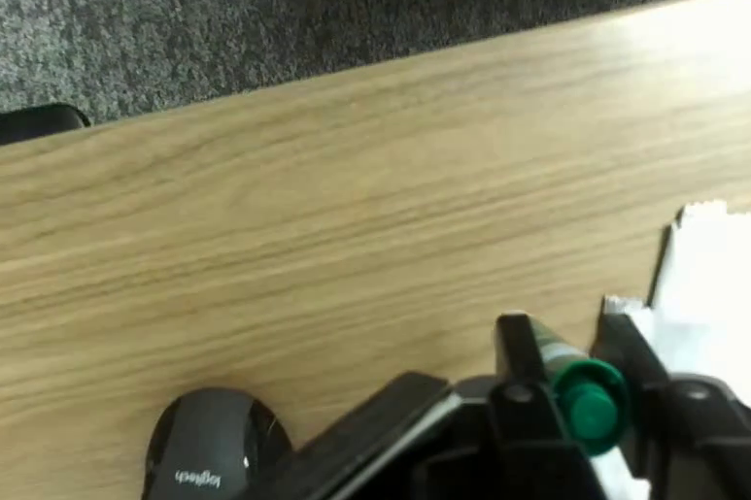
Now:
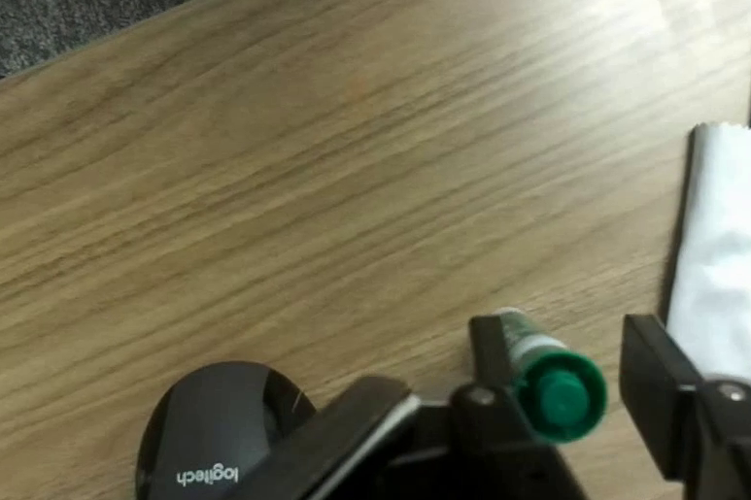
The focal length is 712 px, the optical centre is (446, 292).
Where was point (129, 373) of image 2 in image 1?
[147, 375]
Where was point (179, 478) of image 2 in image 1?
[177, 475]
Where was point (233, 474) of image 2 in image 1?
[216, 481]
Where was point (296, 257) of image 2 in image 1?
[285, 315]
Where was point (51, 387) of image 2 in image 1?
[87, 375]
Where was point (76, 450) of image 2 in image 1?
[101, 422]
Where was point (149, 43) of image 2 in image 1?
[191, 126]
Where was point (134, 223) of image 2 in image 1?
[163, 266]
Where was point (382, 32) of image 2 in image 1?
[379, 153]
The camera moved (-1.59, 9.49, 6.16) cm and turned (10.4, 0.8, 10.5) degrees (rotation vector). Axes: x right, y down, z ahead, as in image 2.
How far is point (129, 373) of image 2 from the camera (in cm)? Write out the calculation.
Same point in image 1: (147, 375)
Lens distortion: small
Corrected for the turn = (147, 375) rotated by (-10.4, -0.8, -10.5) degrees = (155, 569)
Disparity in y = 569 - 373 = 196 px
Pixels from centre = 569 - 292 = 277 px
Depth = (focal length * move down - pixels from centre * move ahead) / disparity = (712 * 9.49 - 277 * 6.16) / 196 = (6756.88 - 1706.32) / 196 = 5050.56 / 196 = 25.8 cm
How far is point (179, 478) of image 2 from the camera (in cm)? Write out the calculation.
Same point in image 1: (177, 475)
Lens distortion: small
Corrected for the turn = (177, 475) rotated by (-10.4, -0.8, -10.5) degrees = (199, 674)
Disparity in y = 674 - 478 = 196 px
Pixels from centre = 674 - 292 = 382 px
Depth = (focal length * move down - pixels from centre * move ahead) / disparity = (712 * 9.49 - 382 * 6.16) / 196 = (6756.88 - 2353.12) / 196 = 4403.76 / 196 = 22.5 cm
